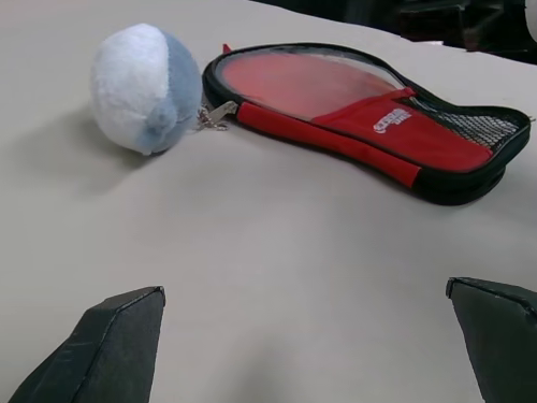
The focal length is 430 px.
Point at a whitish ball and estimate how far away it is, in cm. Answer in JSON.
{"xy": [145, 86], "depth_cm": 22.8}
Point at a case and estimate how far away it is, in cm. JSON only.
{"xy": [371, 116], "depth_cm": 30.8}
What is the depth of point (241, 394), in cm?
15.6
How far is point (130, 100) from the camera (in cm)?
22.8
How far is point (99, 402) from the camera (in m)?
0.065
